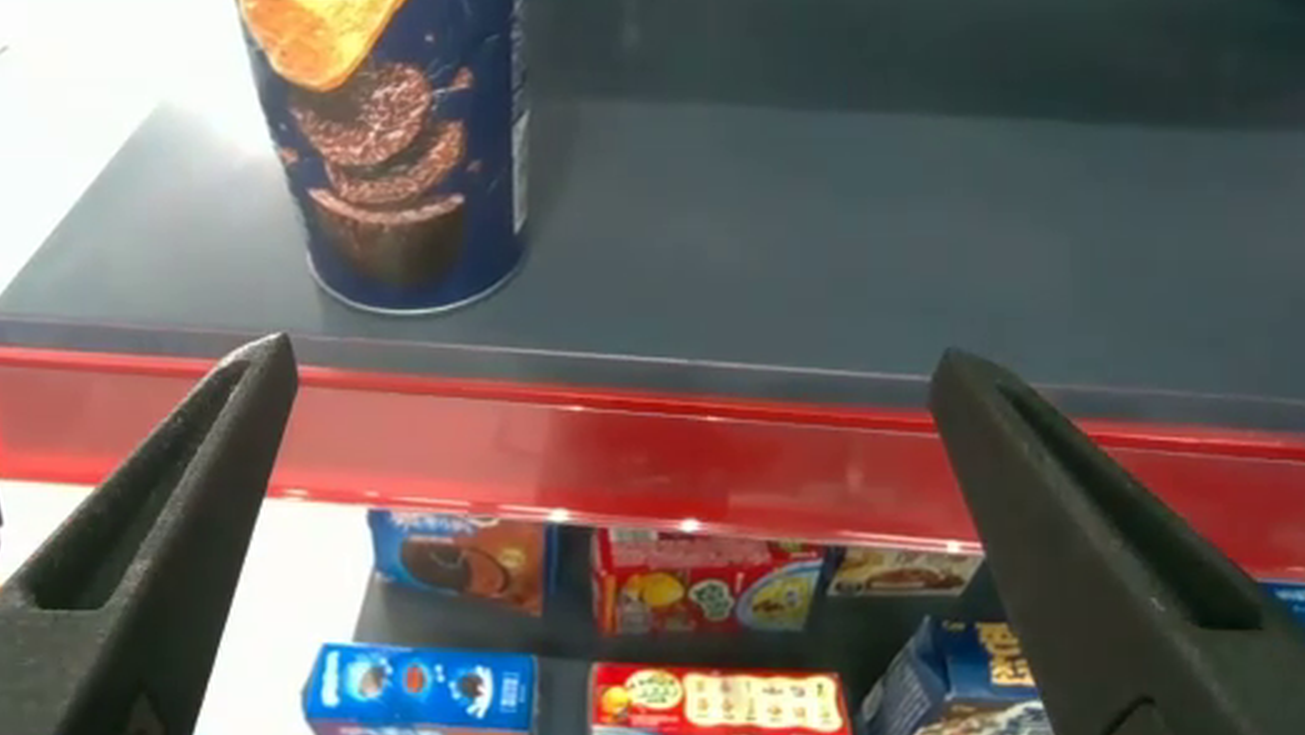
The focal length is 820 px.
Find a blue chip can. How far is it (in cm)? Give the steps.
Pixel: (386, 118)
Opposite edges: (271, 136), (526, 136)
Apparent span = 526 − 271 = 255 px
Real span ≈ 6.2 cm
Depth = focal length × real span / apparent span = 820 × 6.2 / 255 = 19.9 cm
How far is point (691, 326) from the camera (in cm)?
22.1
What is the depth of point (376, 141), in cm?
18.7
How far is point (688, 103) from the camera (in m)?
0.292
